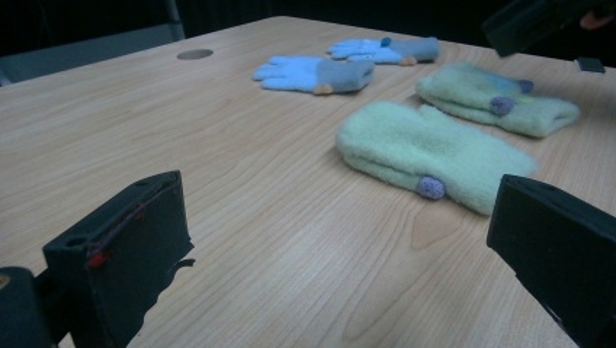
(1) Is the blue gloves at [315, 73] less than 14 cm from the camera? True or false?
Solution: False
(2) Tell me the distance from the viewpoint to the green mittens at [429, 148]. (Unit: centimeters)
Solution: ~19.6 cm
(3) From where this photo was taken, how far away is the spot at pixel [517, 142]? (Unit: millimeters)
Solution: ~235 mm
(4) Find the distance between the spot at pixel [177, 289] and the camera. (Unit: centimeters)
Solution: ~14.5 cm
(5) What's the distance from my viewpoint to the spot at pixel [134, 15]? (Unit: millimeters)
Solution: ~1560 mm
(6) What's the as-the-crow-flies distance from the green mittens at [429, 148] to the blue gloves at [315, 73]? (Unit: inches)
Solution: ~6.9 in
